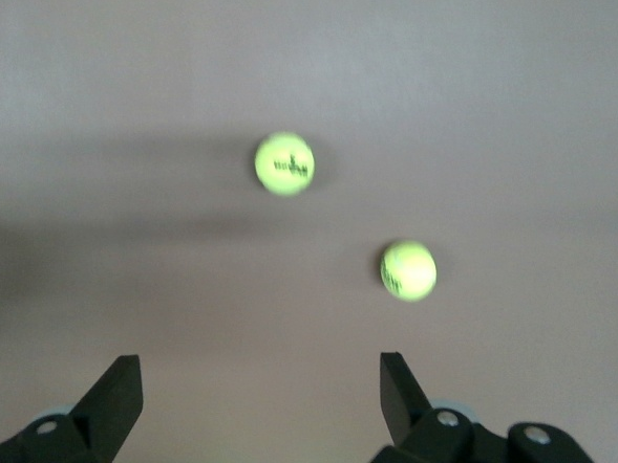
Question: How far must the jaws travel forward to reach the level of the fuzzy yellow-green tennis ball at (x=283, y=156)? Reply in plain English.
Answer: 11.8in.

Question: wrist camera vertical offset from the gripper's centerline to the fuzzy yellow-green tennis ball at (x=283, y=156)
Reply in plain English.
Answer: It's 3.5in up.

Question: How far left or right of the fingertips is the fuzzy yellow-green tennis ball at (x=283, y=156)? Reply in plain English.
Answer: It comes to 0.4in to the right.

